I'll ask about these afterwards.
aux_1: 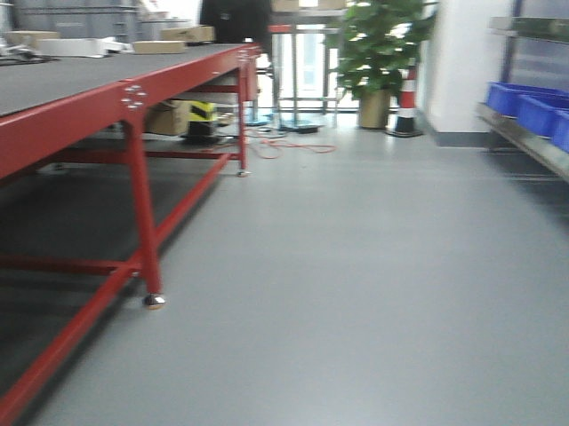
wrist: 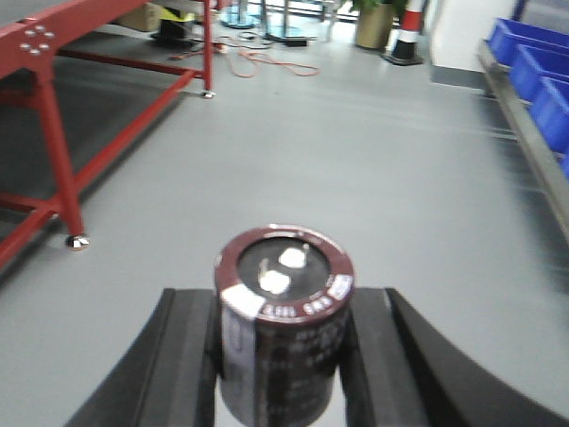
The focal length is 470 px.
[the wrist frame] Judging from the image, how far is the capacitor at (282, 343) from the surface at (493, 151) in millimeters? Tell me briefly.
About 2458 mm apart.
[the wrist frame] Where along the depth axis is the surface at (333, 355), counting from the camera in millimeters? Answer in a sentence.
I'd say 118 mm.
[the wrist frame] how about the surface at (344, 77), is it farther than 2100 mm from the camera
yes
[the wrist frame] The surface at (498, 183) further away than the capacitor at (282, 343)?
yes
